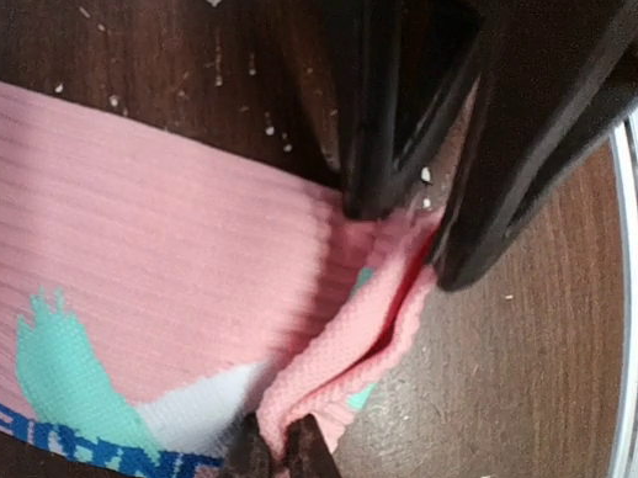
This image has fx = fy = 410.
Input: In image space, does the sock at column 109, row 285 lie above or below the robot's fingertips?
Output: above
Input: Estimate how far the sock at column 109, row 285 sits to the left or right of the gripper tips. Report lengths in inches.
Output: 1.5 inches to the left
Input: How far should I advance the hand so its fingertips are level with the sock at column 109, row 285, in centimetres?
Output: 1.1 centimetres
